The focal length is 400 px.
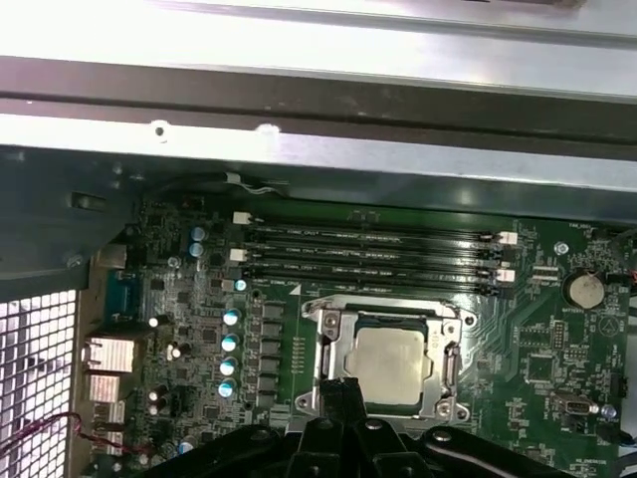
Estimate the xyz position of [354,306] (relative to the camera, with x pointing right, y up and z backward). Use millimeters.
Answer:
(22, -37, -230)

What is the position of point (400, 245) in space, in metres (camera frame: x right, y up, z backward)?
(0.049, -0.001, -0.231)

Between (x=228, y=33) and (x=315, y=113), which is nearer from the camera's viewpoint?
(x=315, y=113)

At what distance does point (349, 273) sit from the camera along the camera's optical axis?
9.10 inches

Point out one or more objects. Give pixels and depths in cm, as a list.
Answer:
- cpu (389, 363): 22.4 cm
- motherboard (198, 298): 23.2 cm

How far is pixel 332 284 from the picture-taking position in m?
0.232

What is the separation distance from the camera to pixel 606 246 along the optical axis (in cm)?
23.3

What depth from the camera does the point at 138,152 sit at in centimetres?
8.4

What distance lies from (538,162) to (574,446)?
0.754ft

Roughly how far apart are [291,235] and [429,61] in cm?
14.7

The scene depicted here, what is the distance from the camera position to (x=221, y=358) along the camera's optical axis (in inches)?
9.12

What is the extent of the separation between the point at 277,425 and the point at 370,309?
0.088 meters

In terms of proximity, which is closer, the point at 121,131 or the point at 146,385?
the point at 121,131

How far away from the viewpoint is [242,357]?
9.12 inches

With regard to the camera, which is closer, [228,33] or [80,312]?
[80,312]

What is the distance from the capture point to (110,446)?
217mm

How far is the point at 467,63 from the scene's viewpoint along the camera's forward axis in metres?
0.257
